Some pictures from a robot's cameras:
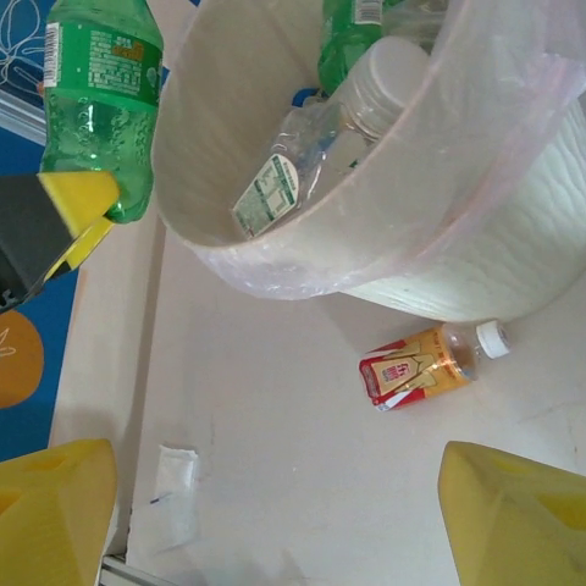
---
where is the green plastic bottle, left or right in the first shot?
left

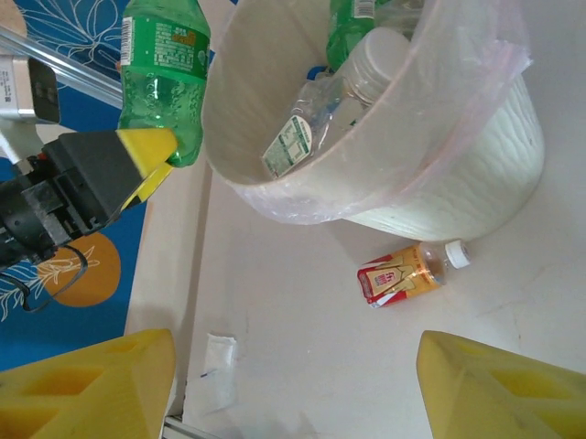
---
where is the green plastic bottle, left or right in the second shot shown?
left

